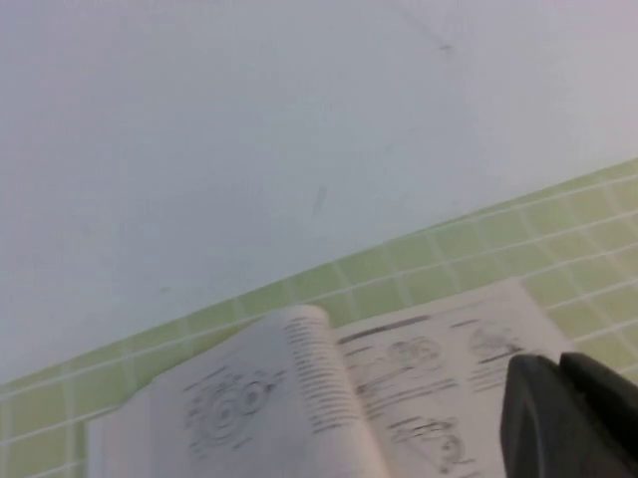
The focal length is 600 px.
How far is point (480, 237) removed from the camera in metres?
0.60

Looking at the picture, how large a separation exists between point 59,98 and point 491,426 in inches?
14.37

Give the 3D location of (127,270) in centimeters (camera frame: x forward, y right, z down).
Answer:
(50.9, -15.8, 1.9)

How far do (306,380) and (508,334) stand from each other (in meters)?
0.17

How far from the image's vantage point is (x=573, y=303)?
52.2 centimetres

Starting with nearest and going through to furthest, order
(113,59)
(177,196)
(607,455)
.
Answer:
(607,455) < (113,59) < (177,196)

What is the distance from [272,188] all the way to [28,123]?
19.6 centimetres

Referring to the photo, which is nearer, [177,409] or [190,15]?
[190,15]

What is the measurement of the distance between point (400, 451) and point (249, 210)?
0.23 meters

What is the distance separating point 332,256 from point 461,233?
0.13 metres

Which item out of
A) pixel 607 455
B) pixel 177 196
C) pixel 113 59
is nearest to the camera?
pixel 607 455

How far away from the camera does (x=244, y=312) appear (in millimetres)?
582

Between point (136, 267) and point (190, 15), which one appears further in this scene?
point (136, 267)

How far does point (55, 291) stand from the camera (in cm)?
49.4

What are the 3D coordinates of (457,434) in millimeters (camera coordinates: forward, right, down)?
(425, 100, 132)

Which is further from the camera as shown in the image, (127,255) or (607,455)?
(127,255)

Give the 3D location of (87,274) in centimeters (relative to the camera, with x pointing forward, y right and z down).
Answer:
(49.5, -18.6, 2.2)

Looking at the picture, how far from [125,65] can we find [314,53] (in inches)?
5.24

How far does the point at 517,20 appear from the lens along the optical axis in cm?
49.1

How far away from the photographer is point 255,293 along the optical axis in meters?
0.60

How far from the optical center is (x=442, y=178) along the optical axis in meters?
0.59

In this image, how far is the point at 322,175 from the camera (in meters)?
0.53

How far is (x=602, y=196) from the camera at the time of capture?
2.079 feet
